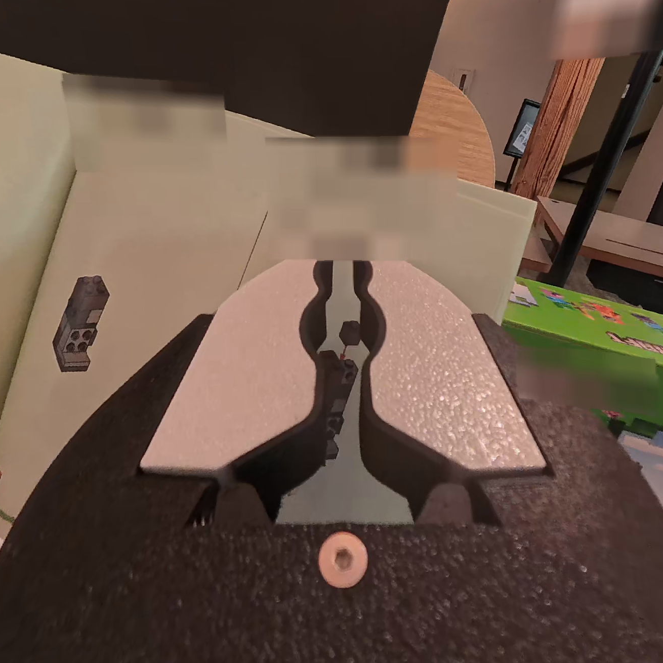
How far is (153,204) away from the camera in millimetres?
158

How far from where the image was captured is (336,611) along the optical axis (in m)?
0.050

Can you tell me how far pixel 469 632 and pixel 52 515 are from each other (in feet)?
0.186

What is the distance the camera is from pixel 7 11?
177 millimetres

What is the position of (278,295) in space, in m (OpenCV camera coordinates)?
(-0.013, -0.010, 0.101)

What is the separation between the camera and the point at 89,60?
17.0cm

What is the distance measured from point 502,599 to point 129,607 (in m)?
0.042

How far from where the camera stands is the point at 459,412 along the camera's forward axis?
0.244 ft

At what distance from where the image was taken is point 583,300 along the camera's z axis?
0.249 m

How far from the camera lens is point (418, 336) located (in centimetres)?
8.9

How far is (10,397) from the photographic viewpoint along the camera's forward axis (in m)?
0.176

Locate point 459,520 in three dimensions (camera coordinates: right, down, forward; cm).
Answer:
(1.8, 2.5, 6.0)

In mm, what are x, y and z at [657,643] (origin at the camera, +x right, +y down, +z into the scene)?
(35, 32, 47)

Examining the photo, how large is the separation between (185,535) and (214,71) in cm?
17.3

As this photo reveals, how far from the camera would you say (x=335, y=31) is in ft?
0.493
